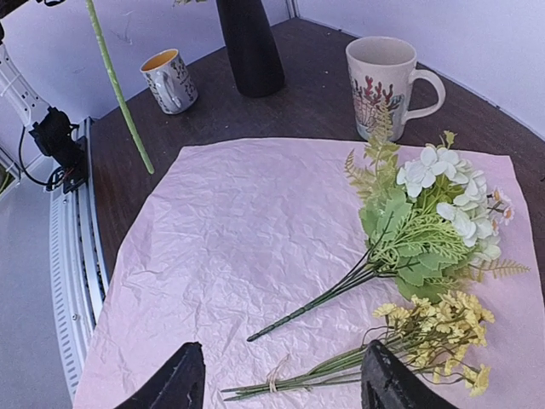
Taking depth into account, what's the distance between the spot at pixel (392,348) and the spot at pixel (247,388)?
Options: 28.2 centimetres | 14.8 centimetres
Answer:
14.8 centimetres
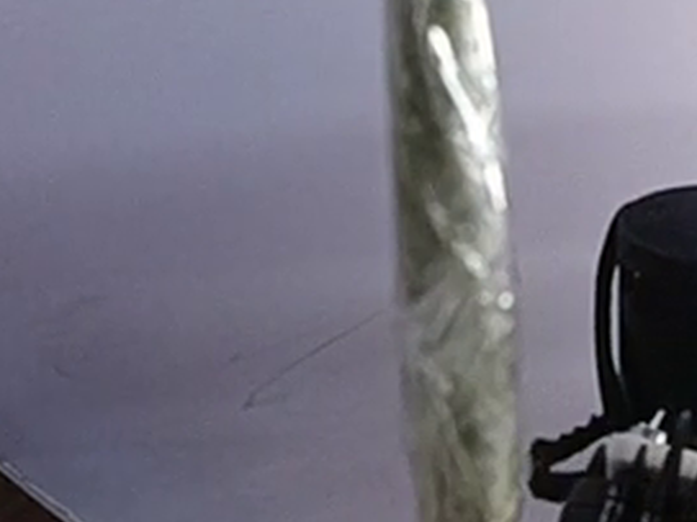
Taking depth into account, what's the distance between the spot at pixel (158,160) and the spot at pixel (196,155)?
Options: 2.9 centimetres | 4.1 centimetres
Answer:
2.9 centimetres
